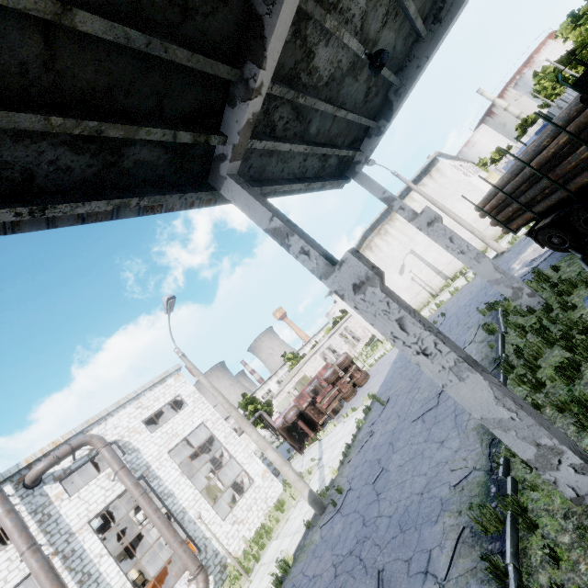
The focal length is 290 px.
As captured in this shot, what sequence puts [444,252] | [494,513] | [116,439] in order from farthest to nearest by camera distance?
1. [444,252]
2. [116,439]
3. [494,513]

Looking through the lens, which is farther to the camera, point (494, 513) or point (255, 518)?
point (255, 518)

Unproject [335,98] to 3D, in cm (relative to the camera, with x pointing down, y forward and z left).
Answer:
(-506, 762, -108)

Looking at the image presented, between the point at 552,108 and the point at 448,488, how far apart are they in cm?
9501

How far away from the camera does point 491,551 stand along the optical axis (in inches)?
186

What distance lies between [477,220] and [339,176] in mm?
18084

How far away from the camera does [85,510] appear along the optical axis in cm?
1465

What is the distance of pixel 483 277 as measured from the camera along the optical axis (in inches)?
393

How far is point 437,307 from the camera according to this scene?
2225 centimetres

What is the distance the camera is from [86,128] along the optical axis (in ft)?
11.3

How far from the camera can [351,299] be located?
4996 mm

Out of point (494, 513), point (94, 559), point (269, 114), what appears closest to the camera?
point (494, 513)

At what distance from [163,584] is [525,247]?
26695mm

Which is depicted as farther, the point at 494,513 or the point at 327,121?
the point at 327,121

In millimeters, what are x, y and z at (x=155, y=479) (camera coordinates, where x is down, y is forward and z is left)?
(10557, 16766, 7885)

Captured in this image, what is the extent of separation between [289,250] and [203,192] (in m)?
2.03

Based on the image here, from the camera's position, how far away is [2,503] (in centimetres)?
1275

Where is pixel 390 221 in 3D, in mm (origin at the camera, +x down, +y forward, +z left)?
(-6623, 27000, -8817)

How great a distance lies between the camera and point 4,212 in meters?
3.34

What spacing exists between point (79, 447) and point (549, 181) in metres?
23.0

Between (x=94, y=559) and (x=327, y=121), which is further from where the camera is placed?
(x=94, y=559)

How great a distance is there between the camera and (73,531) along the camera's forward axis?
14.0m

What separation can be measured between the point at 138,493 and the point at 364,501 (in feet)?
40.0
